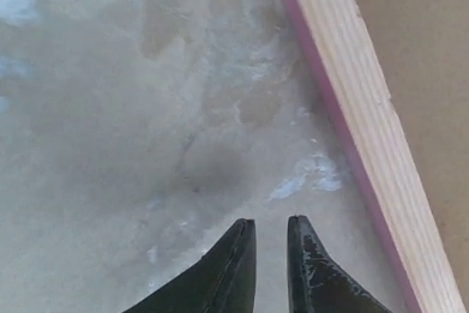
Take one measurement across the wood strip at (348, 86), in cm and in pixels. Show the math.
Real size ~ 1.9 cm
Opposite edges: (325, 96), (382, 72)
Size in pixels = sqrt((382 - 325)**2 + (96 - 72)**2) = 62 px
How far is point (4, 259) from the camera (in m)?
0.15
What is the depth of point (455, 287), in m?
0.20
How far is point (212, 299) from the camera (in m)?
0.09
